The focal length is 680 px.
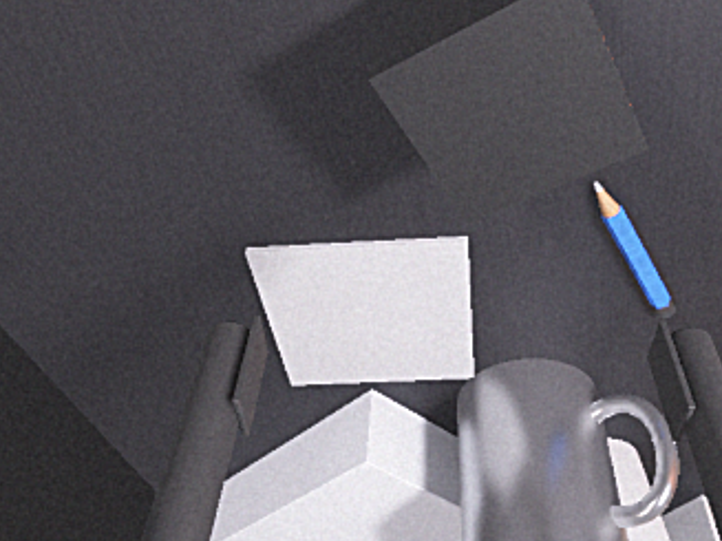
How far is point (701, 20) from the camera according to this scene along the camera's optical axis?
0.231 m

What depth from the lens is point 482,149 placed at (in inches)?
8.03

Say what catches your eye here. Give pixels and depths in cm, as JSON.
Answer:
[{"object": "pencil", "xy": [634, 255], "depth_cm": 29.8}, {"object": "tile", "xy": [369, 310], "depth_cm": 34.5}, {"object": "mug", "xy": [548, 486], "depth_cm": 31.6}, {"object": "block", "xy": [502, 67], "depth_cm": 18.5}, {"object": "box", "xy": [341, 502], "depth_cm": 39.7}]

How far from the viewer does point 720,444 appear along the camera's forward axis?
11.3 centimetres

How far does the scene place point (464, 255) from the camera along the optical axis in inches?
12.36

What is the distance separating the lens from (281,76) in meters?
0.261

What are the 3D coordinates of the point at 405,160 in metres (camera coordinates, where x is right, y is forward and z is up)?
(0.019, 0.283, 0.046)

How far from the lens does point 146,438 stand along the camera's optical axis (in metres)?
0.450

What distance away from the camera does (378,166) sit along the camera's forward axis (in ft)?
0.941

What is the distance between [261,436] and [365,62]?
26.8 centimetres

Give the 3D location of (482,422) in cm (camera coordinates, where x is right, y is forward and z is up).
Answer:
(6.4, 35.8, -8.0)

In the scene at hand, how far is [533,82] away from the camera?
0.613 ft
